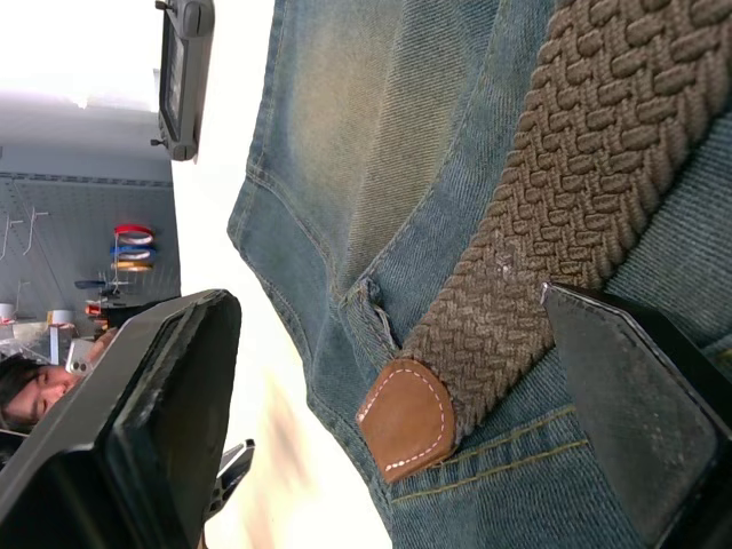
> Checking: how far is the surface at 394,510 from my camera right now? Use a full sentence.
From the viewpoint of this photo, the surface at 394,510 is 5.6 inches away.
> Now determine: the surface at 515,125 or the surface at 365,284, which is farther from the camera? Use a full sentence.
Out of the surface at 515,125 and the surface at 365,284, the one further from the camera is the surface at 365,284.
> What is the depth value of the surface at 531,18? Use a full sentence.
The depth of the surface at 531,18 is 3.8 inches.
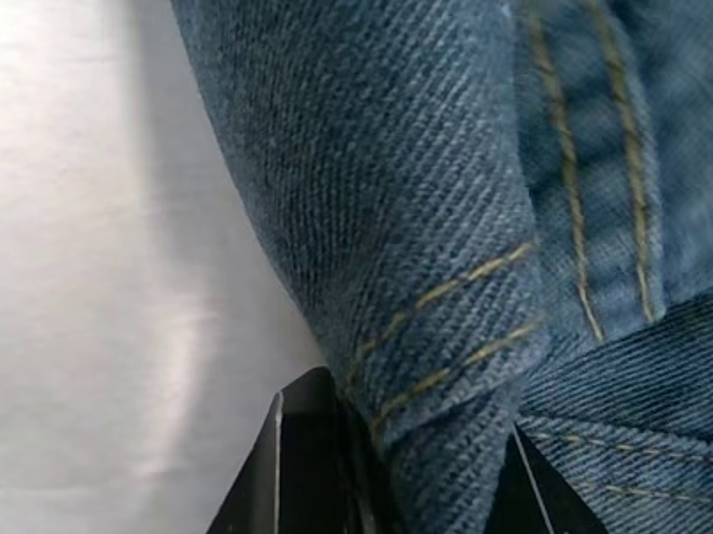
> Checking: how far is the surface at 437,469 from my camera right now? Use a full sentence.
From the viewpoint of this photo, the surface at 437,469 is 2.4 inches away.
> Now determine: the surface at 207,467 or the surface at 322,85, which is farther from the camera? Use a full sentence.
Out of the surface at 207,467 and the surface at 322,85, the one further from the camera is the surface at 207,467.
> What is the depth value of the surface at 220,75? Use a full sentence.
The depth of the surface at 220,75 is 3.3 inches.
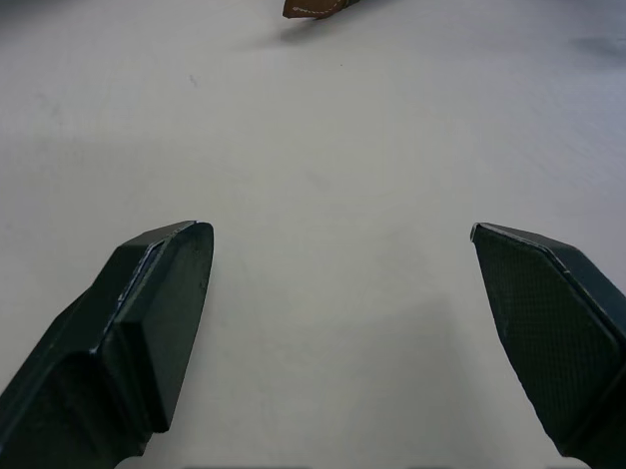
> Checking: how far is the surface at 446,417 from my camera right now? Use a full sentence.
From the viewpoint of this photo, the surface at 446,417 is 3.7 inches away.
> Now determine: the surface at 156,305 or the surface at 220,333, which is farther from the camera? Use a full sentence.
Out of the surface at 156,305 and the surface at 220,333, the one further from the camera is the surface at 220,333.
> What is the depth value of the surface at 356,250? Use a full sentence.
The depth of the surface at 356,250 is 4.8 inches.
